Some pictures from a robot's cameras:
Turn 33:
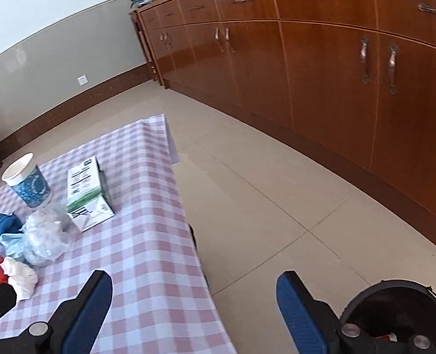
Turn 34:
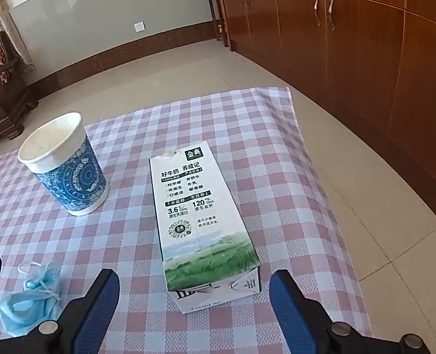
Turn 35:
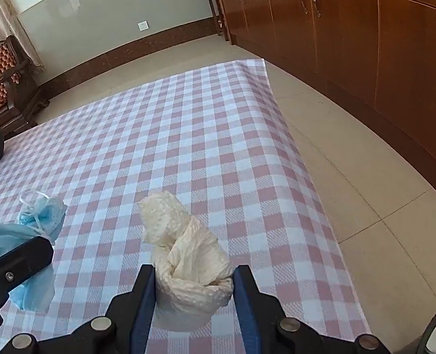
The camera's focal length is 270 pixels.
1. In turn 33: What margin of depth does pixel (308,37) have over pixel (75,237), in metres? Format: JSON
{"answer_m": 0.423}
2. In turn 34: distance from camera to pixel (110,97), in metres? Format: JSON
{"answer_m": 1.711}
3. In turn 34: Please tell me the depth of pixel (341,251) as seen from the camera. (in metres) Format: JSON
{"answer_m": 0.197}
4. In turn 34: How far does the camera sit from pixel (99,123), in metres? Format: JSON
{"answer_m": 0.383}
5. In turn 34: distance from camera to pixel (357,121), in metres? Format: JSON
{"answer_m": 0.954}
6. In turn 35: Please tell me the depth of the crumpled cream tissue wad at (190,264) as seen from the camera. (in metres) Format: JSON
{"answer_m": 0.110}
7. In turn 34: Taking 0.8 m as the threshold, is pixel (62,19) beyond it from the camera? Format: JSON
{"answer": true}
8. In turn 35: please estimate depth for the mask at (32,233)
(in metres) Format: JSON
{"answer_m": 0.131}
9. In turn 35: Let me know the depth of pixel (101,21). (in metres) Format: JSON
{"answer_m": 2.018}
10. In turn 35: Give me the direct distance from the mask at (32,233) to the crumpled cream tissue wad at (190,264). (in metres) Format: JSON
{"answer_m": 0.101}
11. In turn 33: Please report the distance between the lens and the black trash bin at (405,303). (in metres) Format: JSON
{"answer_m": 0.375}
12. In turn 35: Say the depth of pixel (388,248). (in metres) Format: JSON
{"answer_m": 0.600}
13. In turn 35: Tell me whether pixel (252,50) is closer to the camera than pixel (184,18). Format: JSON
{"answer": true}
